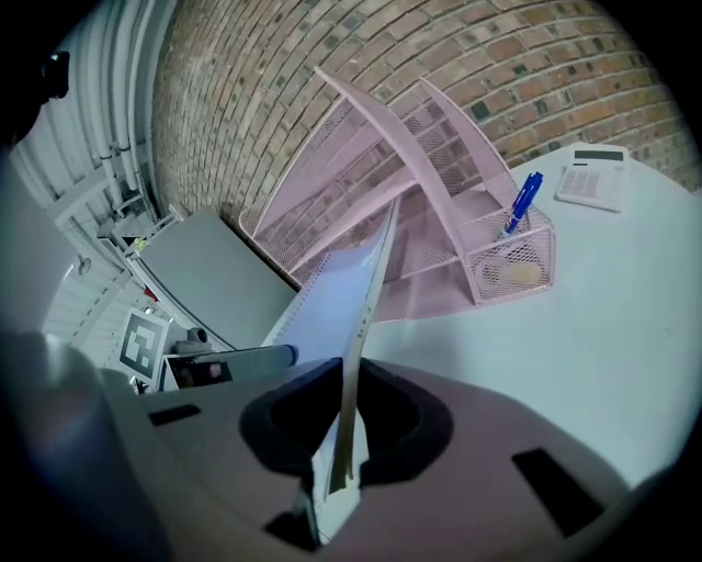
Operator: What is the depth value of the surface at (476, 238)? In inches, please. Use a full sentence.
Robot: Looking through the camera, the surface at (476, 238) is about 6.3 inches away.
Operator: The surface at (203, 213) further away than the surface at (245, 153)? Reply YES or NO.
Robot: YES.
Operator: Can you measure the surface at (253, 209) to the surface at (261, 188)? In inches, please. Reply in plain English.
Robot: Straight-line distance, the surface at (253, 209) to the surface at (261, 188): 22.1 inches.
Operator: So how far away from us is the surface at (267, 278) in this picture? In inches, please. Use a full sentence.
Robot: From the lens, the surface at (267, 278) is about 36.5 inches away.
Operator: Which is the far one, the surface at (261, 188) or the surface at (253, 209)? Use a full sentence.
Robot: Seen from the camera, of the surface at (261, 188) and the surface at (253, 209) the further one is the surface at (261, 188).
